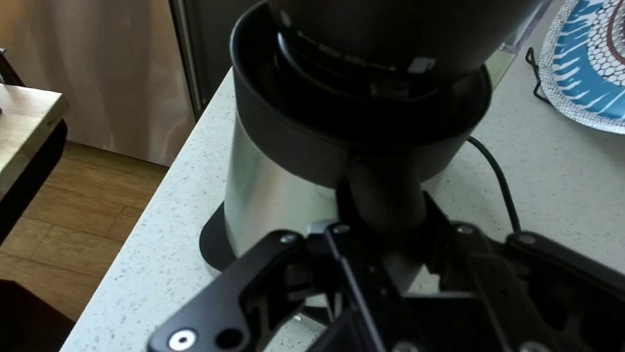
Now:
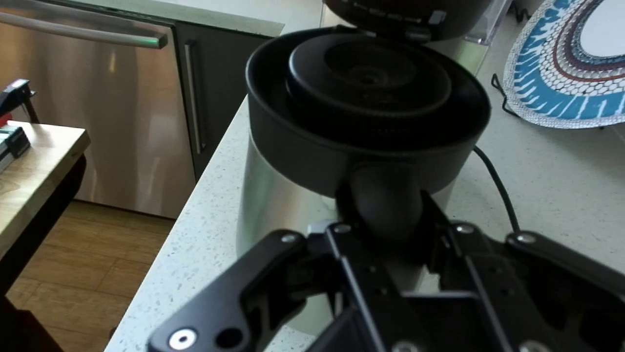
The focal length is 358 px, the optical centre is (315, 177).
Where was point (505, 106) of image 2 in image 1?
[537, 91]
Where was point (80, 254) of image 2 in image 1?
[90, 200]
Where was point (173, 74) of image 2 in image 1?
[167, 23]
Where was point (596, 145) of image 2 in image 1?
out of view
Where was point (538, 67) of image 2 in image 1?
[586, 42]
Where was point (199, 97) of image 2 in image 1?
[197, 49]
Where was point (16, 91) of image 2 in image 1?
out of view
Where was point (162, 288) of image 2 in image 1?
[104, 320]
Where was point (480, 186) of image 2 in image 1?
[490, 199]
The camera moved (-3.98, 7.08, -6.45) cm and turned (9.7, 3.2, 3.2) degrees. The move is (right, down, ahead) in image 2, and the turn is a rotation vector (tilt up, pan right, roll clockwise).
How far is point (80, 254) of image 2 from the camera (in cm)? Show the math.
Same point in image 1: (90, 200)
Lens distortion: small
Corrected for the turn = (90, 200) rotated by (-9.7, -3.2, -3.2) degrees = (57, 278)
Disparity in y = 278 - 254 = 24 px
Pixels from centre = 278 - 177 = 101 px
Depth = (focal length · move down - pixels from centre · move ahead) / disparity = (358 · 7.08 - 101 · (-6.45)) / 24 = (2534.64 - (-651.45)) / 24 = 3186.09 / 24 = 132.8 cm
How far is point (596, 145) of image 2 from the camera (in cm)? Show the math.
Same point in image 1: out of view, so can't triangulate
Depth by eye ≈ 58.3 cm
